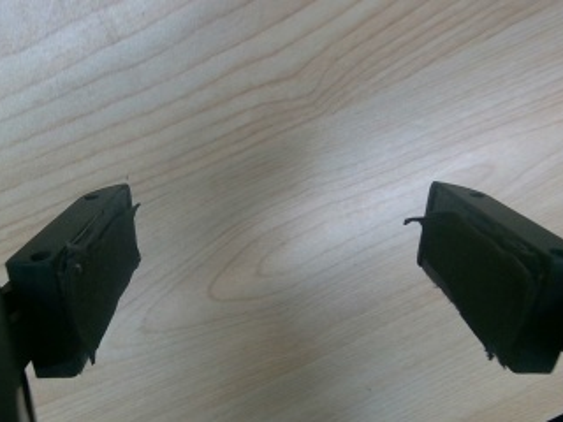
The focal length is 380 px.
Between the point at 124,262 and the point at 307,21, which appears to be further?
the point at 307,21

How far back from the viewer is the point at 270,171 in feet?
0.487

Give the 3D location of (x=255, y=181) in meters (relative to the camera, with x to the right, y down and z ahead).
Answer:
(-0.010, -0.011, 0.148)

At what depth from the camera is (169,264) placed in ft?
0.488

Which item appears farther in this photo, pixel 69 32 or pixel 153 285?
pixel 153 285

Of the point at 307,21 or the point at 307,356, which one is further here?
the point at 307,356

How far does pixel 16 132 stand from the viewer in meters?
0.130

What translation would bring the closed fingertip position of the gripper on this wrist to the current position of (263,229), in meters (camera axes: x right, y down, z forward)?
(-0.009, 0.005, 0.040)

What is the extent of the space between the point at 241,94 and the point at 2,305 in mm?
104

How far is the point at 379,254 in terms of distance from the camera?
6.39 inches

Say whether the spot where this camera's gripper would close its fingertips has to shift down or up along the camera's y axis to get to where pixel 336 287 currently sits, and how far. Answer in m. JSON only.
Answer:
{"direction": "down", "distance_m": 0.030}

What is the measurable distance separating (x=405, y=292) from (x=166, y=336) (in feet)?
0.336

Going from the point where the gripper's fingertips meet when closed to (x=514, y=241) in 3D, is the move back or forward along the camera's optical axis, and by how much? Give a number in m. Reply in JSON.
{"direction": "back", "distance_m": 0.035}

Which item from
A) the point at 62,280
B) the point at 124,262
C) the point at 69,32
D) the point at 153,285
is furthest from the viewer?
the point at 153,285

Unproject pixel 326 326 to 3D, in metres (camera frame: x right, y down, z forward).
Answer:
(0.019, 0.049, 0.164)

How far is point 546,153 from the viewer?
166mm

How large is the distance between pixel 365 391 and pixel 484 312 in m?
0.108

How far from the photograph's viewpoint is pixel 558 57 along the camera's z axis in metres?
0.159

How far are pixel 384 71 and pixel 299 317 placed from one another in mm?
104

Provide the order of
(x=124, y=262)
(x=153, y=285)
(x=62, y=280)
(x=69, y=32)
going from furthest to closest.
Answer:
(x=153, y=285) > (x=69, y=32) > (x=124, y=262) > (x=62, y=280)

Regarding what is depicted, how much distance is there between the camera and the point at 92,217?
81 mm

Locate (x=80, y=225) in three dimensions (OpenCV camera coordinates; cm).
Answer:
(-4.2, 0.3, 7.7)

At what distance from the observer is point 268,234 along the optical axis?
6.02 inches

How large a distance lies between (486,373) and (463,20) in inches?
6.01

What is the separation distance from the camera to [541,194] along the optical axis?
16.9 centimetres

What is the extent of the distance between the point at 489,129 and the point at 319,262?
8.7 cm

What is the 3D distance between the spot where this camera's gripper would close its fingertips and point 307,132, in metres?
0.049
